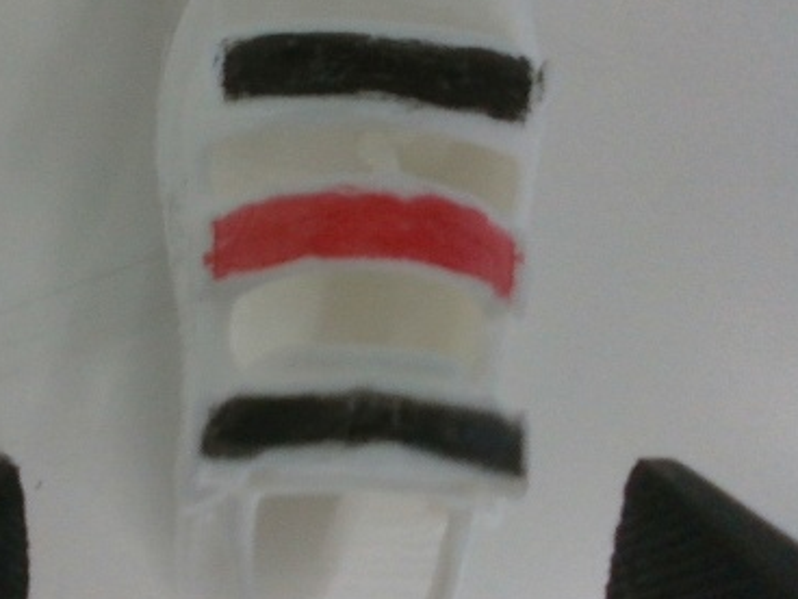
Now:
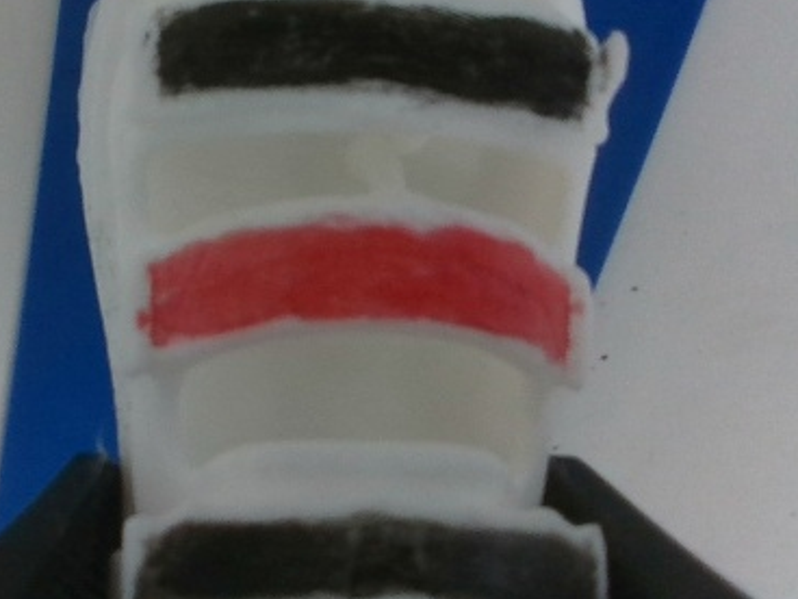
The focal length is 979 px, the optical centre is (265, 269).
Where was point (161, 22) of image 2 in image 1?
moved
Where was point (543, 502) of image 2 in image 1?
on the gripper
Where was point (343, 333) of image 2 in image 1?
moved
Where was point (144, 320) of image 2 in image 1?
moved
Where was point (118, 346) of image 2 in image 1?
moved
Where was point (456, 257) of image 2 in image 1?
moved
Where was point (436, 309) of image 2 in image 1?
moved
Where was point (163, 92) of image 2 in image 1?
moved
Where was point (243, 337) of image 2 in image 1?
moved
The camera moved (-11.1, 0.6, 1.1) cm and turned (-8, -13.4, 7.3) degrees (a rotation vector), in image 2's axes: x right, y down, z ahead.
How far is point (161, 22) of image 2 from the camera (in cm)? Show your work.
Same point in image 1: it moved, so can't triangulate
Estimated depth ≈ 9.0 cm
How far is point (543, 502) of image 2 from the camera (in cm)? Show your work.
Same point in image 1: it moves with the camera, so can't triangulate
Estimated depth ≈ 10.7 cm
